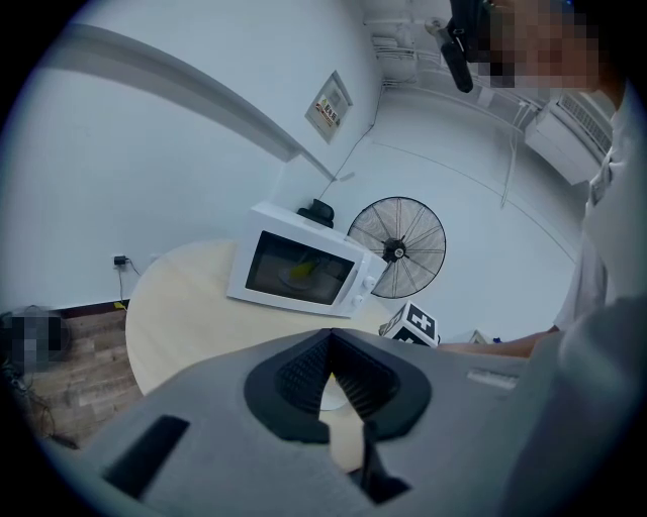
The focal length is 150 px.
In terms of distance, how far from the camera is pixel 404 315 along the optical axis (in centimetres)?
19.6

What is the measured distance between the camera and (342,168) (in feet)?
5.63

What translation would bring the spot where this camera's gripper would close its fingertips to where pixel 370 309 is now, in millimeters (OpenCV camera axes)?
(208, 207, 603)

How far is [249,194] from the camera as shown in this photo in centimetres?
108.9

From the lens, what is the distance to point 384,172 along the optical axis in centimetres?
153.1

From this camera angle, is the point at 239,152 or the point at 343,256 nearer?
the point at 343,256

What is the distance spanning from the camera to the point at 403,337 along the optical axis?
0.18 meters

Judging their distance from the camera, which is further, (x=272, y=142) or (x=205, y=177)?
(x=272, y=142)

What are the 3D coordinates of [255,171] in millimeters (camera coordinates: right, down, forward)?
(-547, -660, 1024)

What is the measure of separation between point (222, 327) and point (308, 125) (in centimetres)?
141.2

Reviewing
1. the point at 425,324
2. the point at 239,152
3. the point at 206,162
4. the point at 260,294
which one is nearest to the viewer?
the point at 425,324

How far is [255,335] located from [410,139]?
2.19 m

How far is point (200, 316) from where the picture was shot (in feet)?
0.91

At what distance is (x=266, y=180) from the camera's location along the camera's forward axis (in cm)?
114.8

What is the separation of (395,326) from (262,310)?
35.4 centimetres

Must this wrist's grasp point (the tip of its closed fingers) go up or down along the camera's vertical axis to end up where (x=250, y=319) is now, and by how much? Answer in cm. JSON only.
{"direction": "down", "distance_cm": 10.8}

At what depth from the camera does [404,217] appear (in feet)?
3.40

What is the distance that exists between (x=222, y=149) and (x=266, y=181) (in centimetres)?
43.8

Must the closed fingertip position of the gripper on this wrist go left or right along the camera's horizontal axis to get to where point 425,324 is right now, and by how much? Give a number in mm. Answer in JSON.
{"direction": "right", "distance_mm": 138}

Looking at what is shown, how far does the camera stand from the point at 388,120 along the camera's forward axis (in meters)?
1.46

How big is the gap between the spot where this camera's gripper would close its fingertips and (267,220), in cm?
28.9

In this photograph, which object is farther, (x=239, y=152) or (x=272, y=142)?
(x=272, y=142)

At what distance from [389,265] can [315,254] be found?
2.954ft

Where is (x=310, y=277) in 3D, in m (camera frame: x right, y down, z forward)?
(-0.044, 0.058, 0.425)

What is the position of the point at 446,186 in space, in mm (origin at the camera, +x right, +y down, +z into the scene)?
(1244, -734, 1264)

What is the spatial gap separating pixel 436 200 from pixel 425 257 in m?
0.78

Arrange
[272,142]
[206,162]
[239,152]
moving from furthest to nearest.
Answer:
[272,142] → [239,152] → [206,162]
